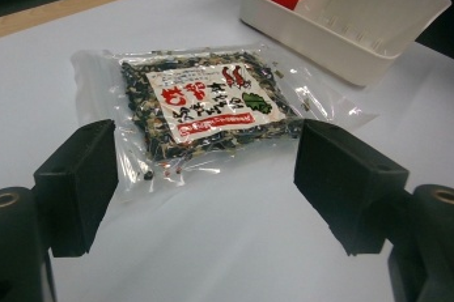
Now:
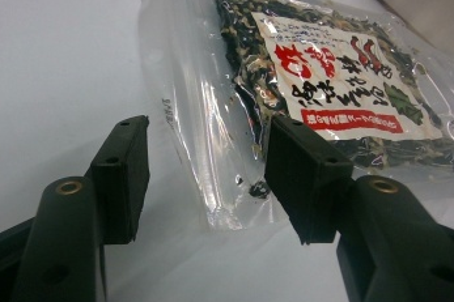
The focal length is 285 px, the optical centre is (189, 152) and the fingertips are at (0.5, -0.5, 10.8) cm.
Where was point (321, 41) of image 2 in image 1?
[195, 78]
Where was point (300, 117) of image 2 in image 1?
[177, 129]
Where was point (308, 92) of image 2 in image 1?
[183, 113]
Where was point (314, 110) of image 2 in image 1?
[187, 123]
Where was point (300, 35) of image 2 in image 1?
[180, 78]
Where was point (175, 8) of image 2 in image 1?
[96, 85]
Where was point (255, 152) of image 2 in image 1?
[146, 156]
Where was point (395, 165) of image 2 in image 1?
[248, 143]
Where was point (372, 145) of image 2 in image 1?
[226, 135]
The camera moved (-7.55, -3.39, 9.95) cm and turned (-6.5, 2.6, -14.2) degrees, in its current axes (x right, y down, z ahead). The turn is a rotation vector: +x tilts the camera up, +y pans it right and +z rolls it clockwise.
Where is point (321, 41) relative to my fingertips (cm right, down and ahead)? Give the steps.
Same point in image 1: (195, 78)
Lens distortion: small
Corrected for the turn = (195, 78) rotated by (6.5, -2.6, 14.2) degrees = (205, 45)
Parallax in x = 205 - 321 = -116 px
Pixels from centre = 205 - 189 = 16 px
Depth = (focal length × move right - pixels from centre × move ahead) / parallax = (285 × (-7.55) - 16 × 9.95) / (-116) = (-2151.75 - 159.2) / (-116) = -2310.95 / (-116) = 19.9 cm
Right of the camera = (x - centre x) × depth / focal length = (321 - 189) × 19.9 / 285 = 9.2 cm
Down from the camera = (y - centre y) × depth / focal length = (41 - 152) × 19.9 / 285 = -7.8 cm
Offset = (right, down, depth) - fingertips = (9.2, -7.8, 19.9) - (0.5, -0.5, 10.8) = (8.7, -7.3, 9.1) cm
Between the fingers? no
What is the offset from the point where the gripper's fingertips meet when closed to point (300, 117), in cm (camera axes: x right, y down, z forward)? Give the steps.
Same point in image 1: (177, 129)
Lens distortion: small
Corrected for the turn = (177, 129) rotated by (6.5, -2.6, 14.2) degrees = (174, 92)
Parallax in x = 174 - 300 = -126 px
Pixels from centre = 174 - 189 = -15 px
Depth = (focal length × move right - pixels from centre × move ahead) / parallax = (285 × (-7.55) - (-15) × 9.95) / (-126) = (-2151.75 - (-149.25)) / (-126) = -2002.5 / (-126) = 15.9 cm
Right of the camera = (x - centre x) × depth / focal length = (300 - 189) × 15.9 / 285 = 6.2 cm
Down from the camera = (y - centre y) × depth / focal length = (117 - 152) × 15.9 / 285 = -2.0 cm
Offset = (right, down, depth) - fingertips = (6.2, -2.0, 15.9) - (0.5, -0.5, 10.8) = (5.7, -1.5, 5.1) cm
Between the fingers? no
